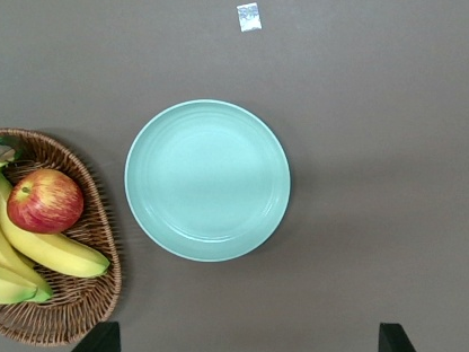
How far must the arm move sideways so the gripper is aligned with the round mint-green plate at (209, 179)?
76 millimetres to the left
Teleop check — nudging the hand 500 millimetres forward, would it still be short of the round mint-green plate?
no
